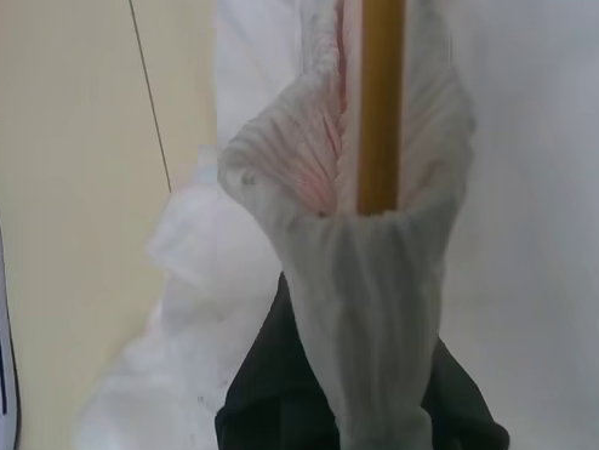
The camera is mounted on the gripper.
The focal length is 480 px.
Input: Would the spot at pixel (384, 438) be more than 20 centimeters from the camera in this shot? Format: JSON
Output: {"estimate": false}
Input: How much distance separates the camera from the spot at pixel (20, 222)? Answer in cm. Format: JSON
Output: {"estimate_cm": 36.6}
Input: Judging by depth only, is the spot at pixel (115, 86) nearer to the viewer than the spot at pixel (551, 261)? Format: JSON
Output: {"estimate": false}
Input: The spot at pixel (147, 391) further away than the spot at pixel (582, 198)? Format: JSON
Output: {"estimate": true}
